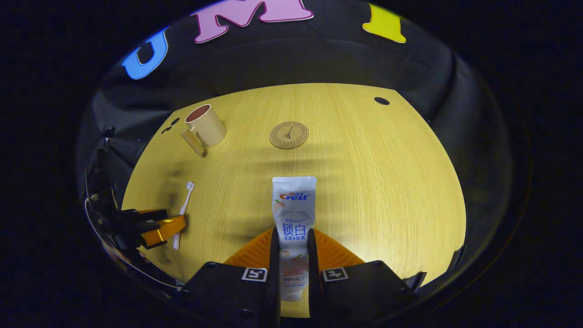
Query: If I'm looking through this camera, how far away is the white toothpaste tube?
Result: 146mm
Query: If I'm looking through this camera, how far away is the cup?
Result: 303mm
Query: If I'm looking through this camera, how far away is the toothbrush?
Result: 283mm
Query: If I'm looking through this camera, how far away is the coaster?
Result: 347mm
